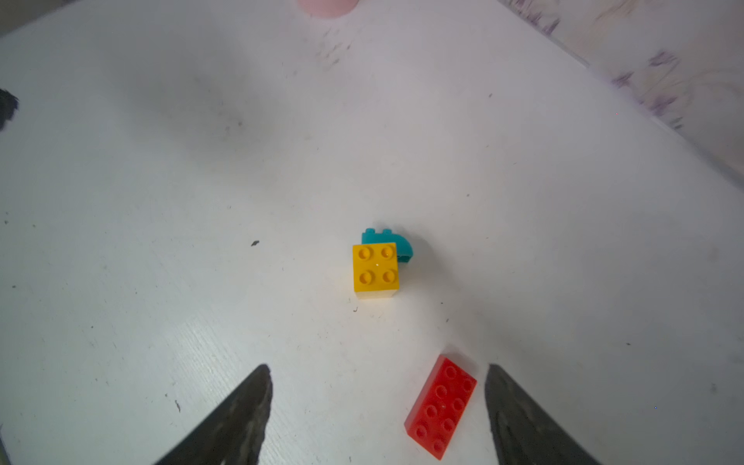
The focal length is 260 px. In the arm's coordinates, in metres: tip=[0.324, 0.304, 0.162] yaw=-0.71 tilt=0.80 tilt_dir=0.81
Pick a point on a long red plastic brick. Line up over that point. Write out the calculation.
Long red plastic brick: pixel (432, 420)
Where the gripper would land: (367, 348)
Error right in the picture ≈ 0.054 m
Error up in the picture ≈ -0.049 m
Picture right, in the arm's axes = (cos(yaw), sin(yaw)) = (cos(-0.71), sin(-0.71)) = (0.758, -0.652)
Picture up, in the arm's axes = (-sin(yaw), cos(yaw)) = (0.652, 0.758)
Move = error right × picture right + error up × picture up = 0.054 × (0.758, -0.652) + (-0.049) × (0.652, 0.758) = (0.009, -0.072) m
New position = tip + move = (0.324, 0.304) + (0.009, -0.072) = (0.333, 0.232) m
Length of the move = √(0.009² + (-0.072)²) = 0.073 m
Lined up already (within 0.02 m)? 0.073 ≥ 0.02, so no
